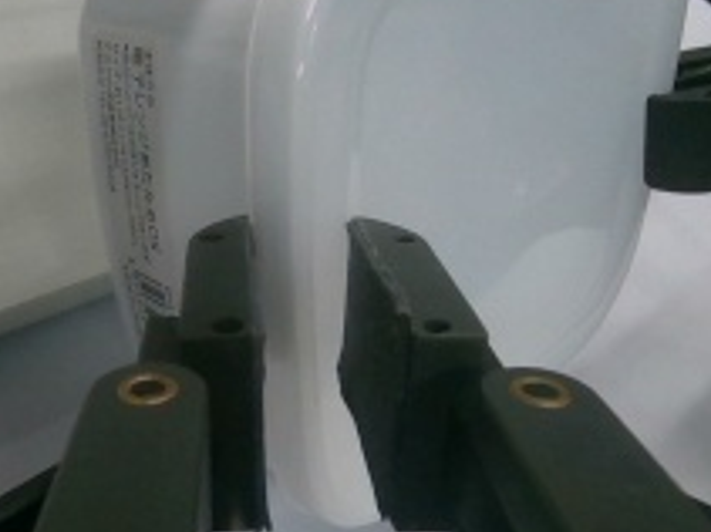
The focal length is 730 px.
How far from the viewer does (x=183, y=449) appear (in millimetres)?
64

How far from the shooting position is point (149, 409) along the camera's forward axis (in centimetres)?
6.9

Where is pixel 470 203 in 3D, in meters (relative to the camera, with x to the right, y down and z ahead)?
(0.025, -0.014, 0.168)

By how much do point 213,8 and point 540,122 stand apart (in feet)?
0.30

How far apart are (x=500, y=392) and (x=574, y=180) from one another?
120 millimetres

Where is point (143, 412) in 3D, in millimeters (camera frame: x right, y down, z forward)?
(-21, 14, 68)

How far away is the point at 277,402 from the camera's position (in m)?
0.12

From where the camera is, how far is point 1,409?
0.515ft

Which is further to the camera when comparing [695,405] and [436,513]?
[695,405]

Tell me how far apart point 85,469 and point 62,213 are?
0.13 metres

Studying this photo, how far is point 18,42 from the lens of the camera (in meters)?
0.21

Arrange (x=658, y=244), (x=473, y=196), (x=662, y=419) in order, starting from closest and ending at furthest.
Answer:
(x=473, y=196), (x=662, y=419), (x=658, y=244)

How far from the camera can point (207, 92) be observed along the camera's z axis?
111 millimetres

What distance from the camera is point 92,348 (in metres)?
0.18

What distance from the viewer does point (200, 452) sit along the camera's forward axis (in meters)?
0.06

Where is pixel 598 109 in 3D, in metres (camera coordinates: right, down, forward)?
(0.055, -0.036, 0.180)

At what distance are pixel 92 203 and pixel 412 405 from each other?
0.432 feet

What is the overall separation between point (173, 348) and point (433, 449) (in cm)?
3.2

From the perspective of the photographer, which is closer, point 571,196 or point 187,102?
point 187,102

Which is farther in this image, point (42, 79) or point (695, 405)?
point (695, 405)

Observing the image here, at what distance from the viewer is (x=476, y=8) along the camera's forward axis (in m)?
0.14

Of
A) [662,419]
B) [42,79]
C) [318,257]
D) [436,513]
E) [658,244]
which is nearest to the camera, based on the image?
[436,513]

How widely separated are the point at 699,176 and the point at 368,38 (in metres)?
0.10
